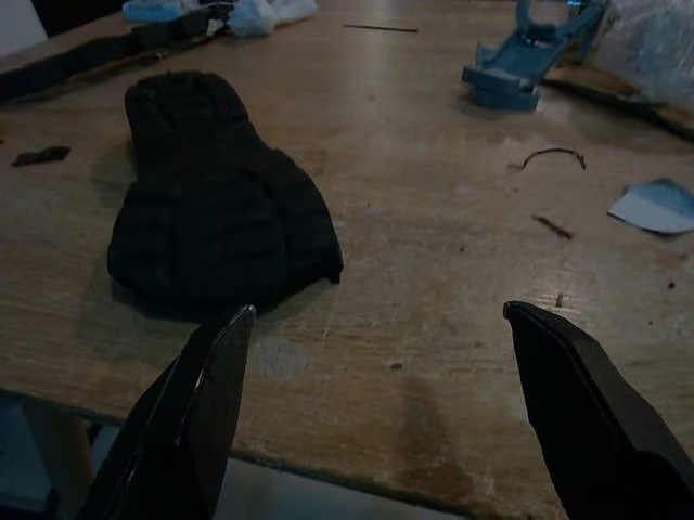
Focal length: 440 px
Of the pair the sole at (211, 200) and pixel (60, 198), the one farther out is pixel (60, 198).
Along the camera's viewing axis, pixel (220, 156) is 0.239 m out.
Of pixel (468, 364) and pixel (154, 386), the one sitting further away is pixel (468, 364).
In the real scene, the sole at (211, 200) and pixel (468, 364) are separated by 0.131 m, point to point.
